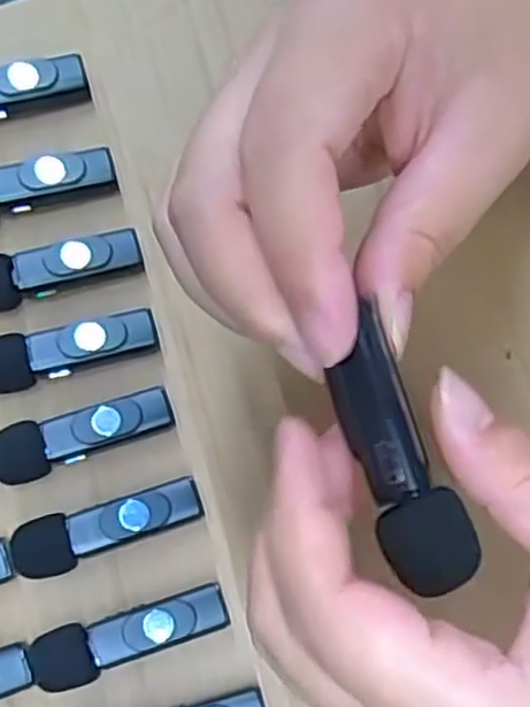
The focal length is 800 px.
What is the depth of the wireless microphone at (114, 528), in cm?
26.9
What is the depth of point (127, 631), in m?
0.256
